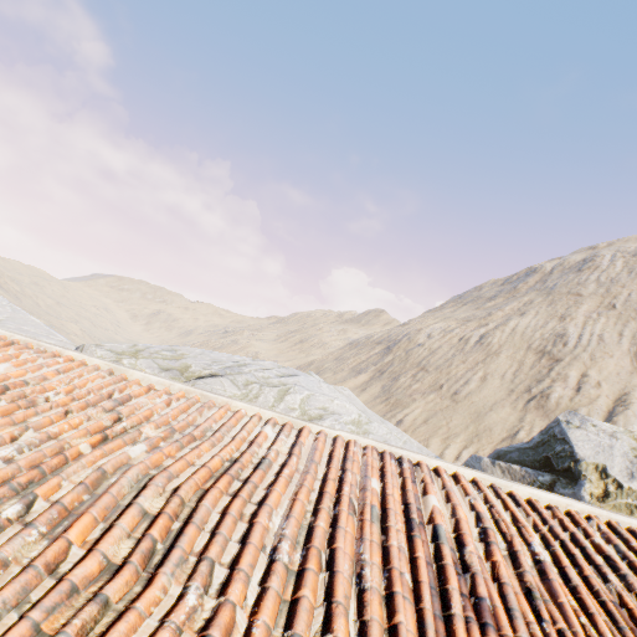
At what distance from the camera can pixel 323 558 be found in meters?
2.50

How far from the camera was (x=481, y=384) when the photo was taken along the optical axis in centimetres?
4082

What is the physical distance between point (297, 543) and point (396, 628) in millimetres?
786

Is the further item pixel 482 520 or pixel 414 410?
pixel 414 410

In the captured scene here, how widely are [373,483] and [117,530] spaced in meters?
2.11

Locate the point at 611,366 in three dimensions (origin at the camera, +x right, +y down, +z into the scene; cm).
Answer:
(2662, 465, 3784)

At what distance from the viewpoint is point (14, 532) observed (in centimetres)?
204

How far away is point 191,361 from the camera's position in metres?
16.3

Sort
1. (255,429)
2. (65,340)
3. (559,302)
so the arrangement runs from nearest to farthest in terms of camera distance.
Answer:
(255,429) → (65,340) → (559,302)

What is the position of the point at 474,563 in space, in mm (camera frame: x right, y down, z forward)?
(1081, 1713, 2743)

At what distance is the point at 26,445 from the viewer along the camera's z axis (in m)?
2.78

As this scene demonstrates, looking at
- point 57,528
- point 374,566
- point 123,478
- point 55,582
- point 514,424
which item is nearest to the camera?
point 55,582

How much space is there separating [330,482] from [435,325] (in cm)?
6091

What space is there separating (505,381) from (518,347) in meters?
7.66

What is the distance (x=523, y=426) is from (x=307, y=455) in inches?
1328

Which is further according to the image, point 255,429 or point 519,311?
point 519,311

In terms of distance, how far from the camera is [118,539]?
2.15 m

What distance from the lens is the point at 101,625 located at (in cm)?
169

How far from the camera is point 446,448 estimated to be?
31.6 m

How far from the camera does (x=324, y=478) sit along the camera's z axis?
3422mm

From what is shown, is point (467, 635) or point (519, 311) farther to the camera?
point (519, 311)

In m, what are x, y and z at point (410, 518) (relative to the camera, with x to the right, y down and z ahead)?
(0.72, 1.60, 3.11)

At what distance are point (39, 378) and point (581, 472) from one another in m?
14.3
